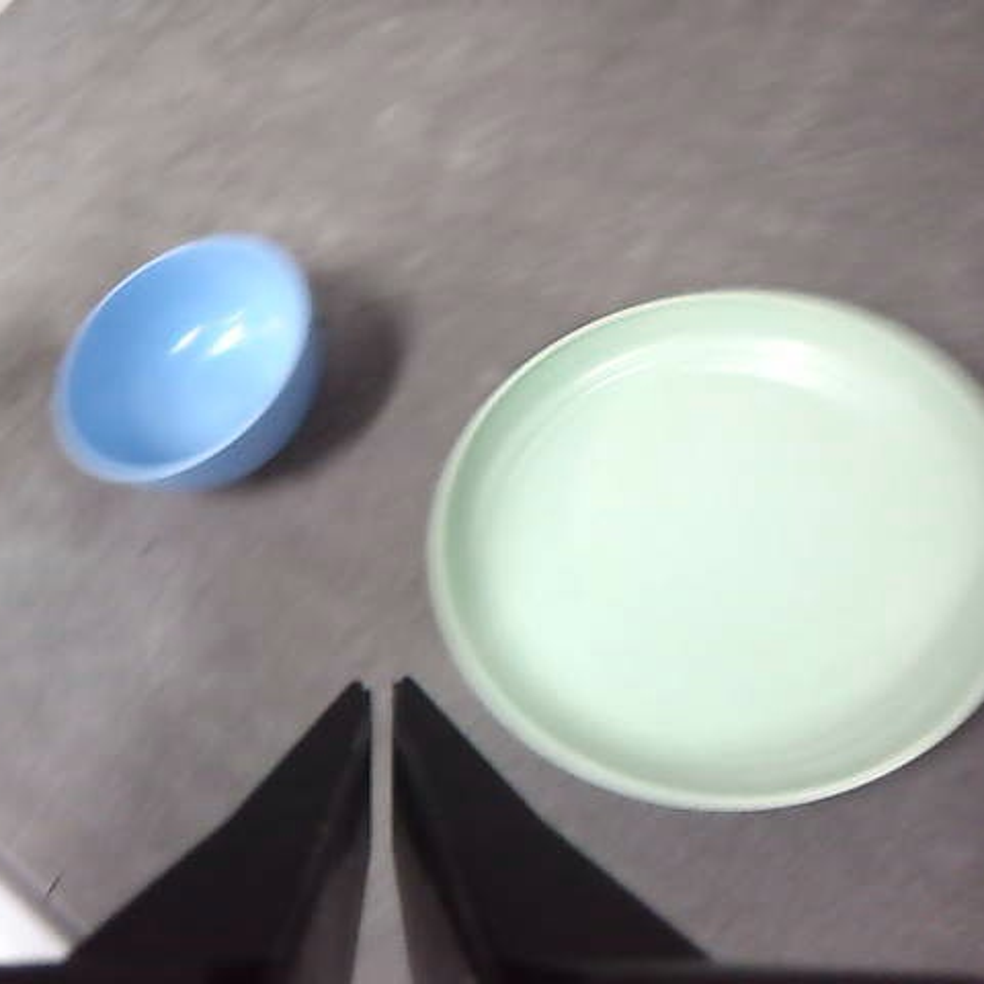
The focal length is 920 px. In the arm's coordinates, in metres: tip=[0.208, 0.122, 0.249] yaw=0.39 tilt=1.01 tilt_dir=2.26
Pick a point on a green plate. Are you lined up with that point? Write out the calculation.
Green plate: at (722, 527)
Spot straight below the gripper: (670, 935)
Gap right in the image: about 0.042 m
Gap up in the image: about 0.136 m
Image right, in the arm's axes = (cos(yaw), sin(yaw)) = (cos(0.39), sin(0.39)) = (0.925, 0.380)
Image up, in the arm's axes = (-sin(yaw), cos(yaw)) = (-0.380, 0.925)
Move = gap right * image right + gap up * image up = 0.042 * (0.925, 0.380) + 0.136 * (-0.380, 0.925) = (-0.013, 0.142) m
New position = tip + move = (0.208, 0.122) + (-0.013, 0.142) = (0.195, 0.264) m
Distance to move = sqrt((-0.013)^2 + 0.142^2) = 0.143 m
Lined up (within 0.02 m)? 0.143 >= 0.02, so no
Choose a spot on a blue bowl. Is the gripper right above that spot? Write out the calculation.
Blue bowl: at (189, 374)
Spot straight below the gripper: (670, 935)
Gap right in the image: about -0.201 m
Gap up in the image: about 0.276 m
Image right, in the arm's axes = (cos(yaw), sin(yaw)) = (cos(0.39), sin(0.39)) = (0.925, 0.380)
Image up, in the arm's axes = (-sin(yaw), cos(yaw)) = (-0.380, 0.925)
Move = gap right * image right + gap up * image up = -0.201 * (0.925, 0.380) + 0.276 * (-0.380, 0.925) = (-0.291, 0.179) m
New position = tip + move = (0.208, 0.122) + (-0.291, 0.179) = (-0.083, 0.301) m
Distance to move = sqrt((-0.291)^2 + 0.179^2) = 0.342 m
Lined up (within 0.02 m)? 0.342 >= 0.02, so no
